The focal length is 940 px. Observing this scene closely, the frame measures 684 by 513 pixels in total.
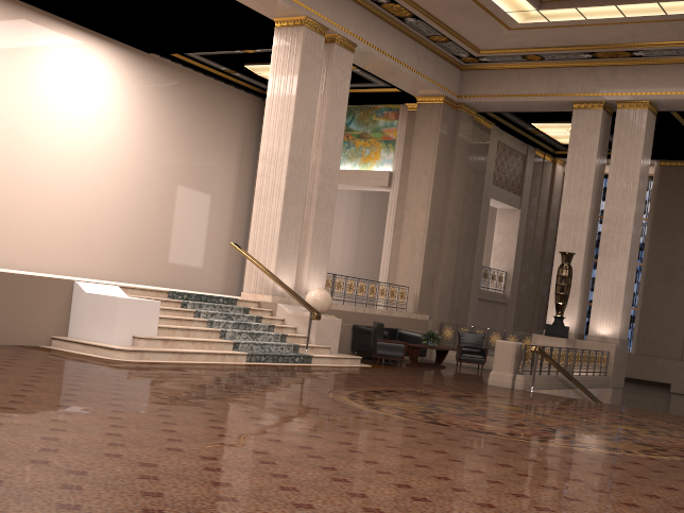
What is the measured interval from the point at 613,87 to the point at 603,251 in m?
3.64

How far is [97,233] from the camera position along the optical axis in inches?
843

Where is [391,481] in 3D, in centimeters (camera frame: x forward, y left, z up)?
(587, -31, -144)

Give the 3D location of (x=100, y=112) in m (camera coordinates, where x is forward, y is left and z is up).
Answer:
(21.29, 5.37, 3.19)

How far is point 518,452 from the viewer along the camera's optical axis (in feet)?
26.0

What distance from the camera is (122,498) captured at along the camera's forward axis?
4.57 meters

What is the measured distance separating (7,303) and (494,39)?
12.7m

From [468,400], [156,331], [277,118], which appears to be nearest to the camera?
[468,400]

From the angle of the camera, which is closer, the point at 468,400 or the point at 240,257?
the point at 468,400

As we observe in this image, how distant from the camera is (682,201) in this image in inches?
1046

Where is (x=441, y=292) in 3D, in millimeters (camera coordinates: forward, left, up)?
(23071, -2458, -898)

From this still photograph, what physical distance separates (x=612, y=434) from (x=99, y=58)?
15057 mm

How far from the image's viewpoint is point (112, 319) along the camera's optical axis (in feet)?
42.7

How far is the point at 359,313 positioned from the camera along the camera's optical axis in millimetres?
20177

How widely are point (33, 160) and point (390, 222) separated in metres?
8.77

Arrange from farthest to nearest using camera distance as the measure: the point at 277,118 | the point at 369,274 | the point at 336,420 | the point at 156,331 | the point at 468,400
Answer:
the point at 369,274, the point at 277,118, the point at 156,331, the point at 468,400, the point at 336,420

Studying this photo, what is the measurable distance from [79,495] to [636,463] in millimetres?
5366

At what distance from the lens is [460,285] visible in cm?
2419

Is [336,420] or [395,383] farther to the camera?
[395,383]

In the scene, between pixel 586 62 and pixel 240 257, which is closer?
pixel 586 62

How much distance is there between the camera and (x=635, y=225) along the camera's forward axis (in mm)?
20705

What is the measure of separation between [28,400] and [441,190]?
1643cm

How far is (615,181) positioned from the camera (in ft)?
68.5
